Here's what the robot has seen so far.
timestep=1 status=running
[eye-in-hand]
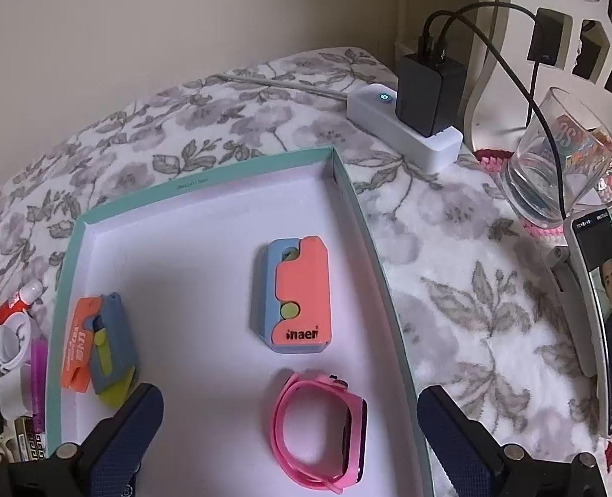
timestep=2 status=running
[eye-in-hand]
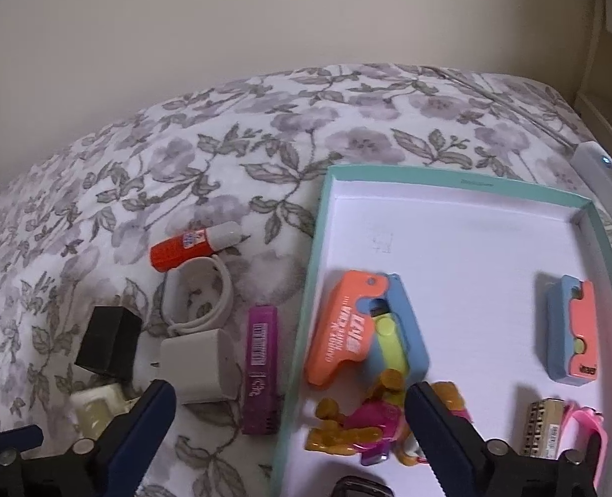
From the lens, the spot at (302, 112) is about 32 centimeters away.
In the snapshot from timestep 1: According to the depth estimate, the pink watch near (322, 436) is 14 centimeters from the camera.
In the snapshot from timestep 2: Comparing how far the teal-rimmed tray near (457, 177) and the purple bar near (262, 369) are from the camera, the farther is the teal-rimmed tray.
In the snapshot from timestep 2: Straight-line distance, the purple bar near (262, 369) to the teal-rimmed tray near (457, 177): 19 centimeters.
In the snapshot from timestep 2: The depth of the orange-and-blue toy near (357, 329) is 16 centimeters.
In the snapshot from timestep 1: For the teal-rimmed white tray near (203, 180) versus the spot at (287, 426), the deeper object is the teal-rimmed white tray near (203, 180).
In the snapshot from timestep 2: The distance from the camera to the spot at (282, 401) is 16 centimeters.
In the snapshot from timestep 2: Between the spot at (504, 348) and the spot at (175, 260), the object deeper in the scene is the spot at (175, 260).
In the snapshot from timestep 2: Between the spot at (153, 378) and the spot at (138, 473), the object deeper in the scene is the spot at (153, 378).
